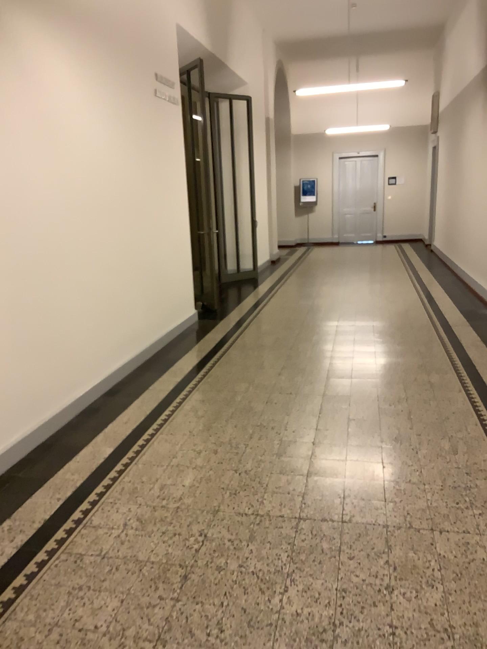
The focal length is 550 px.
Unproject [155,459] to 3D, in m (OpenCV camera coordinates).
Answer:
(-0.52, 0.83, 3.21)

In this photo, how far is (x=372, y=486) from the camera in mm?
2805

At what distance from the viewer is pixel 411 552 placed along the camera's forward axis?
2.29 metres

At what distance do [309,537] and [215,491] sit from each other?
60cm

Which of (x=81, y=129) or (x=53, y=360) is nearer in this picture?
(x=53, y=360)

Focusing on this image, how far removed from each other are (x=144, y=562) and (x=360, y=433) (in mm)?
1635

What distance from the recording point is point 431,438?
3.31 meters

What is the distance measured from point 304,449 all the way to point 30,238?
6.99ft

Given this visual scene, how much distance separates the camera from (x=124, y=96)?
4.75 meters

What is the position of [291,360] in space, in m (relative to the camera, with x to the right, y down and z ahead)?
(0.44, 0.39, 4.93)

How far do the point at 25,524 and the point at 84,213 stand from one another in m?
2.31

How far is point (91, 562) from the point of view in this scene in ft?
7.61

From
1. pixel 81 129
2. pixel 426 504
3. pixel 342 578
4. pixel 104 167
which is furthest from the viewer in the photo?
pixel 104 167

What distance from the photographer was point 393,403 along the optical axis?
3.87m

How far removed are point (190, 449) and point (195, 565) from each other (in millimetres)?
1081

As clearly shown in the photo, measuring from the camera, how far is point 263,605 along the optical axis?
2039 mm

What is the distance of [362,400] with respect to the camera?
3943mm

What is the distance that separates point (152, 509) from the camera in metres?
2.69

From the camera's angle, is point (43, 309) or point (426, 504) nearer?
point (426, 504)

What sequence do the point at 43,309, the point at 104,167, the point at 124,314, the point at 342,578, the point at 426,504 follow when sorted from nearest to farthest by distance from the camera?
the point at 342,578 < the point at 426,504 < the point at 43,309 < the point at 104,167 < the point at 124,314

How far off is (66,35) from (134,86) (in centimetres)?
117

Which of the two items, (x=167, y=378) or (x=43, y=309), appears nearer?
(x=43, y=309)

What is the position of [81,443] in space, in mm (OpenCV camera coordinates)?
(-1016, 796, 3436)
